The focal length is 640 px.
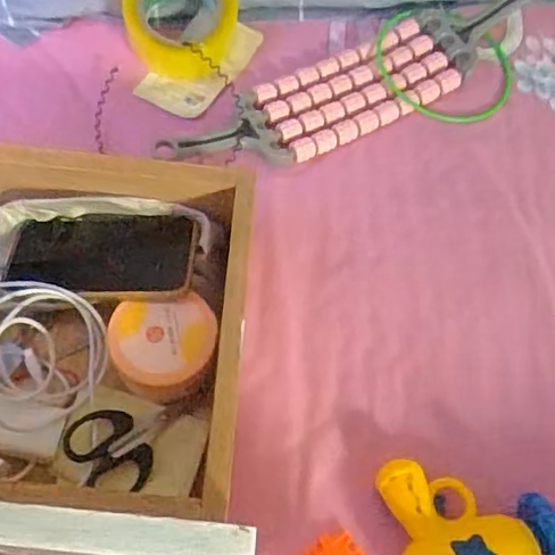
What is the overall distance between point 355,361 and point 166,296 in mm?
176

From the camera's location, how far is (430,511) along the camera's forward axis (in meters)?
0.47

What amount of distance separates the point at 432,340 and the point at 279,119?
24.9cm

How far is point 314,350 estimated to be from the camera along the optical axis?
55.8 cm

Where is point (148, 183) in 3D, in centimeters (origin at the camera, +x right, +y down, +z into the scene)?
(-9.9, -7.2, 48.8)

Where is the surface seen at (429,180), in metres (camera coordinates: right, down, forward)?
(0.146, -0.094, 0.627)

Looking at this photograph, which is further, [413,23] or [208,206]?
[413,23]

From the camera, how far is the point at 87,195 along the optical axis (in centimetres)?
49.5

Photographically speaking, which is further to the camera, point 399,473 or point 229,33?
point 229,33

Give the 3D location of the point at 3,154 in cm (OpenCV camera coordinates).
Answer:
(-20.6, -9.3, 46.9)

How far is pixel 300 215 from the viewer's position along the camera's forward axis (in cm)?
62.3

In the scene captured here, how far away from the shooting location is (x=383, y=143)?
63.0 cm

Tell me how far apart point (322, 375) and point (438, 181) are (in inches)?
8.85

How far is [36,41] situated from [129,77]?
11.2 centimetres

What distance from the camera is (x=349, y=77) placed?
0.61m

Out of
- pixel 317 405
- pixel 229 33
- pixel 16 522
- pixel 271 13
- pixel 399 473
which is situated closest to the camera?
pixel 16 522

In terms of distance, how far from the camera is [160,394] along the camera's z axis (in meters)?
0.49

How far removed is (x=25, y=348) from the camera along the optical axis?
0.50m

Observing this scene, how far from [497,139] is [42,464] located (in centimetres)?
49.0

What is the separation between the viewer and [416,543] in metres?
0.47

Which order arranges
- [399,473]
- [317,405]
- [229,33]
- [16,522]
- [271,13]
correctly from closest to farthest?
1. [16,522]
2. [399,473]
3. [317,405]
4. [229,33]
5. [271,13]

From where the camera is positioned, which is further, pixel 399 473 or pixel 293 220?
pixel 293 220

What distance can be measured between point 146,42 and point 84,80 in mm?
72
